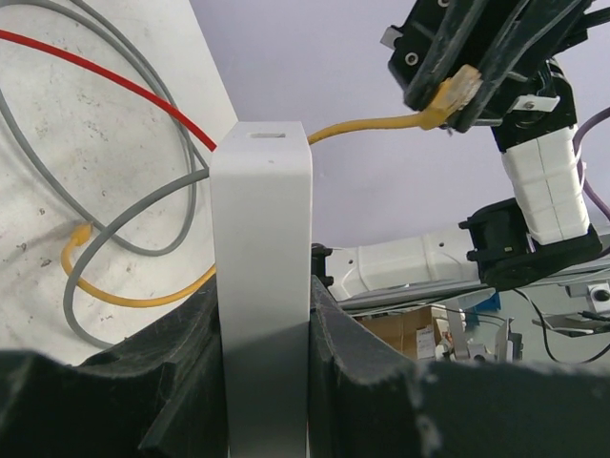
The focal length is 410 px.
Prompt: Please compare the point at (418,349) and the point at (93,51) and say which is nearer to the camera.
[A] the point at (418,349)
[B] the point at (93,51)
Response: B

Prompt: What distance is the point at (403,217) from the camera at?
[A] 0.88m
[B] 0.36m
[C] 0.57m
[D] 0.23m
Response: A

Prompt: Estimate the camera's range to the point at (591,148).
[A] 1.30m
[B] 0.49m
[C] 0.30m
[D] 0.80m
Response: D

